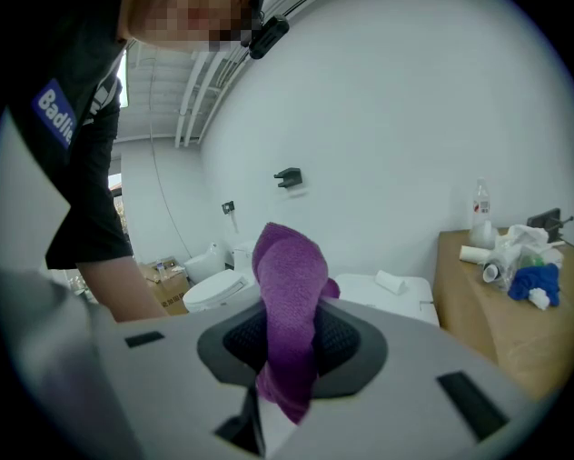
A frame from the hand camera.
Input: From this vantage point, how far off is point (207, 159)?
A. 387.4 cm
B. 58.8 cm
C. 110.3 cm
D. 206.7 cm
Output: D.
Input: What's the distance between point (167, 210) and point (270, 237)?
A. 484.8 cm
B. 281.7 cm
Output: B.
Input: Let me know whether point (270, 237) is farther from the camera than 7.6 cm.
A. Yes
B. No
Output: A.
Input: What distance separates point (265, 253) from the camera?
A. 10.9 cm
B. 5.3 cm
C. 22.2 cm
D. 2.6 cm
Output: A.
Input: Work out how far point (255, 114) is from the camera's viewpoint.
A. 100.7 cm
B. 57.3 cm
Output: A.
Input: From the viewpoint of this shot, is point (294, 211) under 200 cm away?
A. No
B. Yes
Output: B.
